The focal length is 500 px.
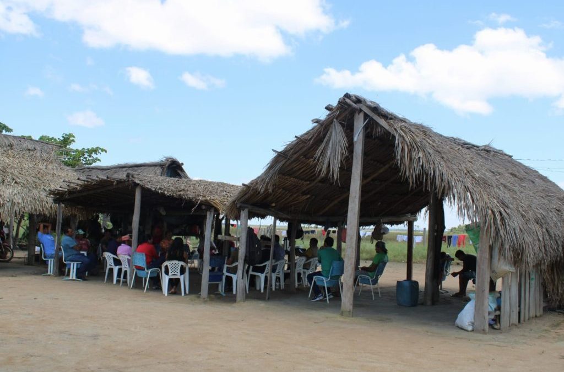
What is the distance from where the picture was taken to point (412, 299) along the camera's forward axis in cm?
980

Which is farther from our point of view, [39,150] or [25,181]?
[39,150]

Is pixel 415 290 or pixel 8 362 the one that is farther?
pixel 415 290

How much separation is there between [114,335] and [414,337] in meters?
3.92

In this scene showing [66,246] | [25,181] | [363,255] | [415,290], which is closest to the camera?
[415,290]

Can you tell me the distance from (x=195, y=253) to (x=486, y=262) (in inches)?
450

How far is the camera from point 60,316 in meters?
7.19

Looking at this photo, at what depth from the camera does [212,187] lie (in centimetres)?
1150

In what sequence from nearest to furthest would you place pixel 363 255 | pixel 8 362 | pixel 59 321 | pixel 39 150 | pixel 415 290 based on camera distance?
pixel 8 362
pixel 59 321
pixel 415 290
pixel 39 150
pixel 363 255

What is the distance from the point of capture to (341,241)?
39.7 ft

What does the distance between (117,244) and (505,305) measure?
8.86m

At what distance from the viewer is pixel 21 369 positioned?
447cm

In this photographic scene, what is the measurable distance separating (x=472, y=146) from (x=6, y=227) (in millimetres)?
21589

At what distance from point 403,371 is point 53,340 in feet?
12.8

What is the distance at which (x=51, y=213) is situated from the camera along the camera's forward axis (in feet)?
49.2

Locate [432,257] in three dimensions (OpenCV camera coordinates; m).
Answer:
(3.03, 1.43, 9.99)

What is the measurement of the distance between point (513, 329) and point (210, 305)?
5073 millimetres

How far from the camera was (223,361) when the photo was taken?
502 centimetres

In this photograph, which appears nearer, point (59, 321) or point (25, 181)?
point (59, 321)

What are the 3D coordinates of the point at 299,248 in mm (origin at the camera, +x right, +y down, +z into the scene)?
(509, 1825, 14586)

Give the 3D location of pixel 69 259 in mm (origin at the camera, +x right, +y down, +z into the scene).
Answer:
(-5175, 1781, 12094)

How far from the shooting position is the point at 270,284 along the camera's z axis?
11156mm

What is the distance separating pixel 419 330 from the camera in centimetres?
730
